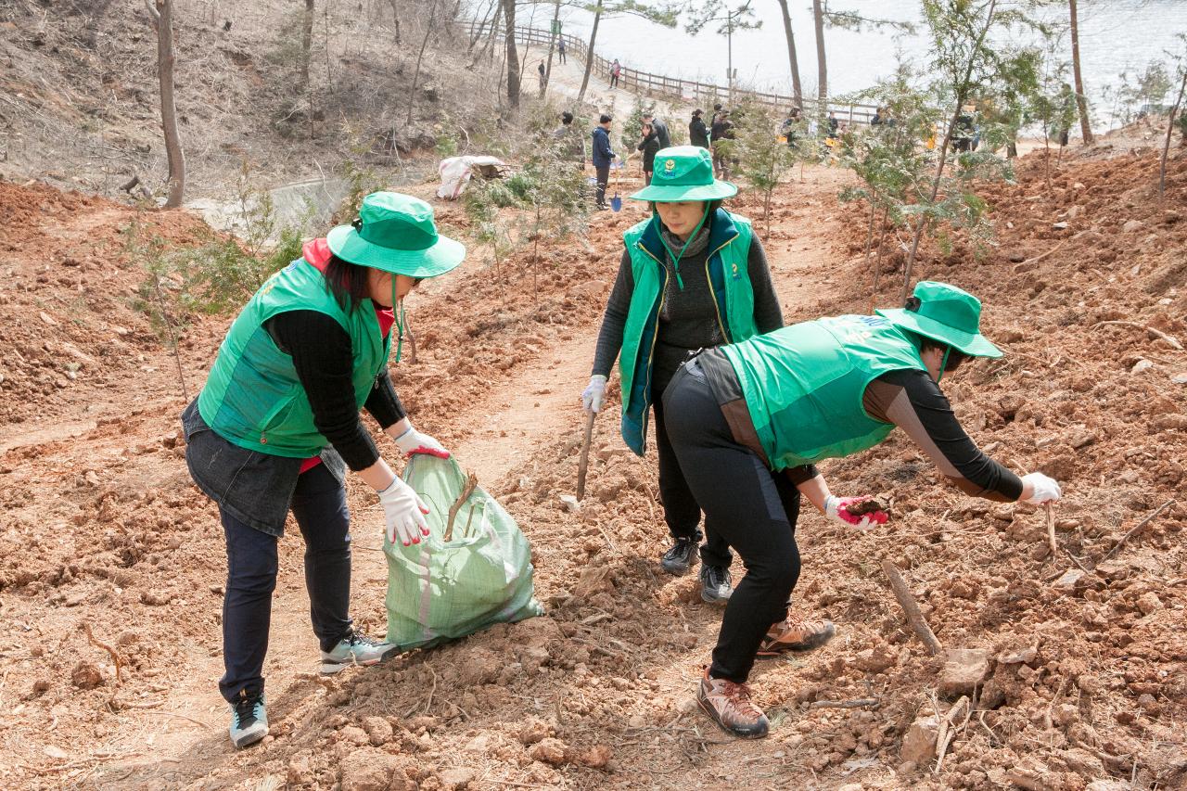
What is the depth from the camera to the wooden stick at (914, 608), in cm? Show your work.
Edges: (884, 560), (936, 655)
Actual size parallel to the image plane ≈ 33.9 cm
Size in the image = √((936 − 884)² + (655 − 560)²) = 108 px
Focal length ≈ 1000 px
Depth = focal length × actual size / size in the image = 1000 × 33.9 / 108 = 313.9 cm
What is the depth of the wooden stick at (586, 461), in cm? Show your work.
Edges: (591, 410), (578, 501)
Actual size parallel to the image plane ≈ 38.6 cm
Size in the image = √((591 − 578)² + (501 − 410)²) = 92 px
Depth = focal length × actual size / size in the image = 1000 × 38.6 / 92 = 419.6 cm
